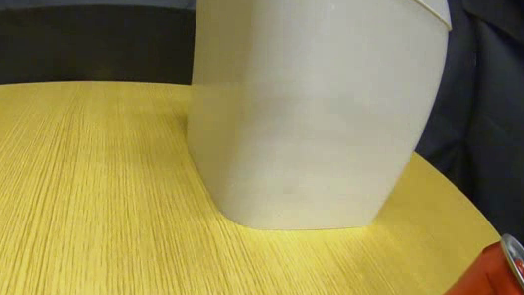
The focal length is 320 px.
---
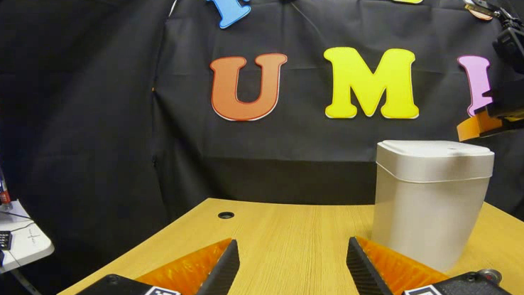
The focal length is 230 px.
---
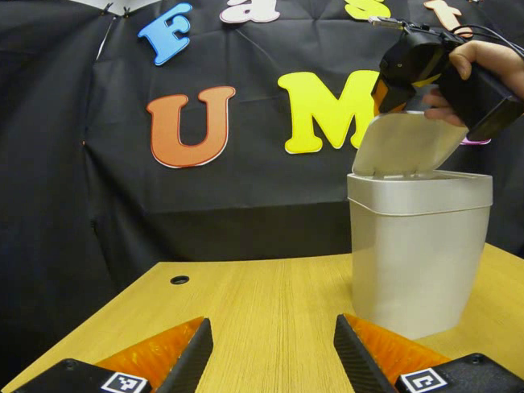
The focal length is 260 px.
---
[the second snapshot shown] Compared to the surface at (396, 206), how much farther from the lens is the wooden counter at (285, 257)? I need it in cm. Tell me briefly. The wooden counter at (285, 257) is farther by 15.0 cm.
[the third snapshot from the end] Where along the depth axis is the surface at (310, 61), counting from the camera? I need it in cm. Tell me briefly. I'd say 20.1 cm.
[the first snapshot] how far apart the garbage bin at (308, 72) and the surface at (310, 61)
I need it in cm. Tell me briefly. Close to 0.9 cm.
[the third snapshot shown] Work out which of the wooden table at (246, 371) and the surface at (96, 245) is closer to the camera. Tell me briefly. That would be the wooden table at (246, 371).
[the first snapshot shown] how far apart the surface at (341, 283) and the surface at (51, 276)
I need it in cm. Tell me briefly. About 21.9 cm, straight-line.
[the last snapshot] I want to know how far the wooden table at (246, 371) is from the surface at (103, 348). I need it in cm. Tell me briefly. Close to 24.9 cm.
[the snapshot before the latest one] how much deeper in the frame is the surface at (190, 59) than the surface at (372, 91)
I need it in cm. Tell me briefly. Close to 13.9 cm.
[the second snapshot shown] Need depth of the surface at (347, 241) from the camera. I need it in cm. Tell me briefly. Its depth is about 47.3 cm.
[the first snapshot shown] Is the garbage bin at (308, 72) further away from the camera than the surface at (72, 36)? no
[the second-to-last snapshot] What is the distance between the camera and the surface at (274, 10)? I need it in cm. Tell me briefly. About 75.3 cm.
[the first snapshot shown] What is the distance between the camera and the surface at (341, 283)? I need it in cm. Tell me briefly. Its depth is about 23.4 cm.
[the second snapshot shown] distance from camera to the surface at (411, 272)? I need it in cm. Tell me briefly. 8.0 cm, roughly.
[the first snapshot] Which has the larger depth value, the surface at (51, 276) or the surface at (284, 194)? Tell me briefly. Farther: the surface at (284, 194)
